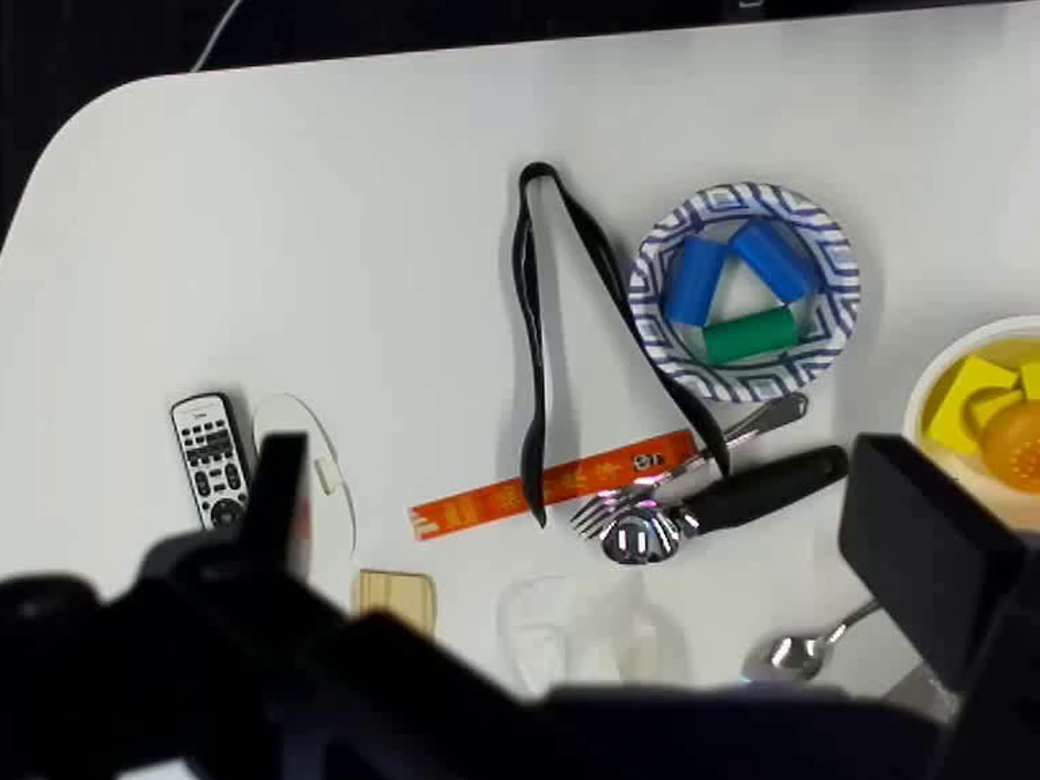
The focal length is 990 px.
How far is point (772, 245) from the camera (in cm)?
67.3
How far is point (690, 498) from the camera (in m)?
0.72
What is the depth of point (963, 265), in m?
0.68
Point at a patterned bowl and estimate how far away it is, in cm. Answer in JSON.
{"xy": [775, 373], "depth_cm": 69.3}
